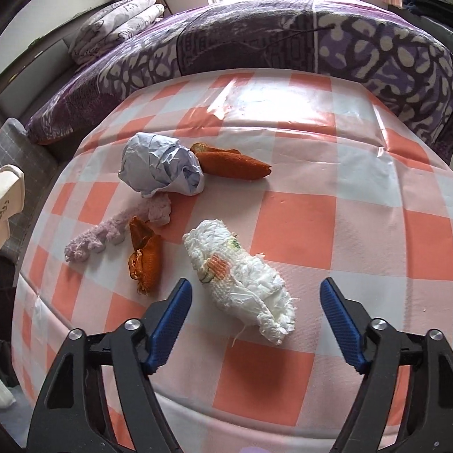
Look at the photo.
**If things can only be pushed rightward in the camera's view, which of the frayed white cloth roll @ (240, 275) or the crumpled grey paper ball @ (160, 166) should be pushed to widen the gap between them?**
the frayed white cloth roll

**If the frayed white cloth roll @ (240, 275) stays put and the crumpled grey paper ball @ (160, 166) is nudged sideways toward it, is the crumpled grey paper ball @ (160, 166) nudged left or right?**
right

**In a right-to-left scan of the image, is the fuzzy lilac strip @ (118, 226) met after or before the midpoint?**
after

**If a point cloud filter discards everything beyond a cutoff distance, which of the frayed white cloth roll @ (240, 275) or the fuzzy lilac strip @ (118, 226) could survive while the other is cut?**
the frayed white cloth roll

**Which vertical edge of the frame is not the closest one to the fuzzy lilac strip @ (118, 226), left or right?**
right

